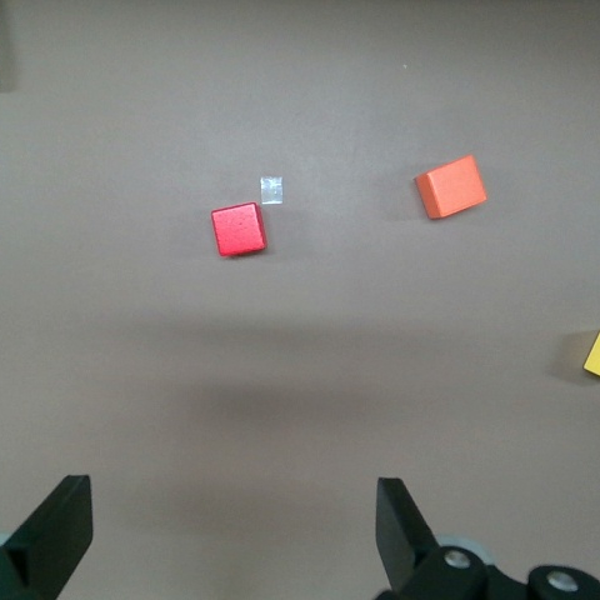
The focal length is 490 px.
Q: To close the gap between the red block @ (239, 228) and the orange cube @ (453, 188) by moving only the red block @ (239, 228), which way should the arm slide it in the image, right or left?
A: Right.
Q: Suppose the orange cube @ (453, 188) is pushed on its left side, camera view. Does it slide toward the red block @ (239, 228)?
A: No.
